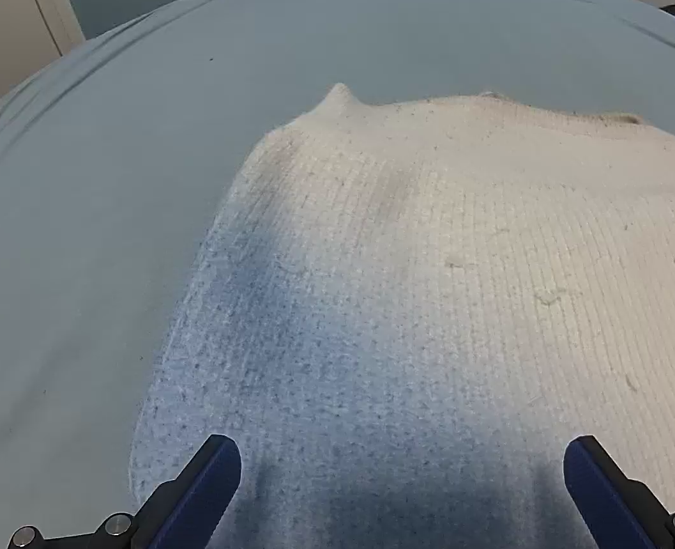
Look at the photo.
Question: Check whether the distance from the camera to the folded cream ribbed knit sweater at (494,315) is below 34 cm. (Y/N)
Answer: Y

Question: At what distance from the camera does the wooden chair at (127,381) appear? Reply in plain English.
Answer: I don't see any wooden chair in this image.

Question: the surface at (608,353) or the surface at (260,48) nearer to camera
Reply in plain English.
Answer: Comparing the surface at (608,353) with the surface at (260,48), the nearer to the camera is the surface at (608,353).

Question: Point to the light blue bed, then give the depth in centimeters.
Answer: (78,186), 32.3 cm

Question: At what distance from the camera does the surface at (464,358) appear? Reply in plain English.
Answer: From where the picture was taken, the surface at (464,358) is about 14.0 cm away.

